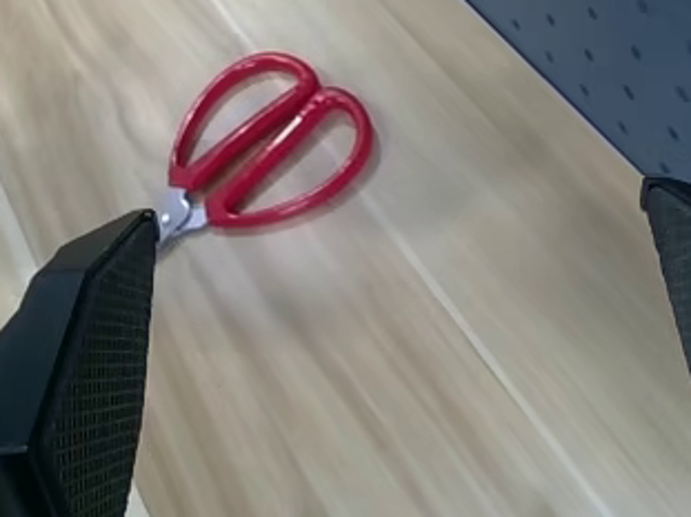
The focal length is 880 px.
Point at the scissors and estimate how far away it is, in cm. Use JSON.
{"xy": [241, 163], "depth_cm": 40.2}
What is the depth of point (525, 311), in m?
0.34
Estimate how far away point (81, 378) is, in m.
0.09
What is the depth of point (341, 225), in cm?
37.6
